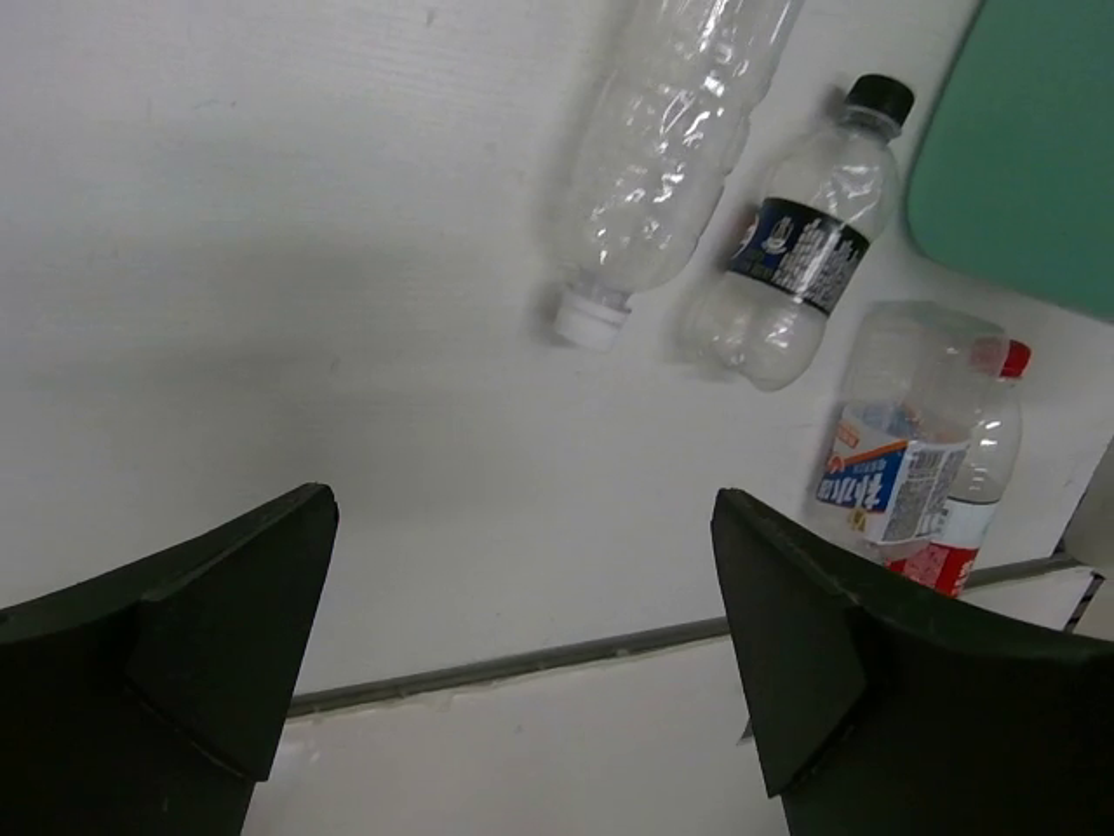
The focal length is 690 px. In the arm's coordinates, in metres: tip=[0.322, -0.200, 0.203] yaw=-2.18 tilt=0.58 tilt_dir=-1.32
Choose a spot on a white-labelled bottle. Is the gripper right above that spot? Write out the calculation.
White-labelled bottle: at (942, 566)
Going straight down, the gripper lands at: (368, 288)
Error right in the picture ≈ 0.359 m
Error up in the picture ≈ -0.215 m
Picture right, in the arm's axes = (cos(yaw), sin(yaw)) = (cos(-2.18), sin(-2.18)) = (-0.572, -0.820)
Picture up, in the arm's axes = (-sin(yaw), cos(yaw)) = (0.820, -0.572)
Move = error right × picture right + error up × picture up = 0.359 × (-0.572, -0.820) + (-0.215) × (0.820, -0.572) = (-0.382, -0.171) m
New position = tip + move = (0.322, -0.200) + (-0.382, -0.171) = (-0.060, -0.371) m
Length of the move = √((-0.382)² + (-0.171)²) = 0.419 m
Lined up (within 0.02 m)? 0.419 ≥ 0.02, so no
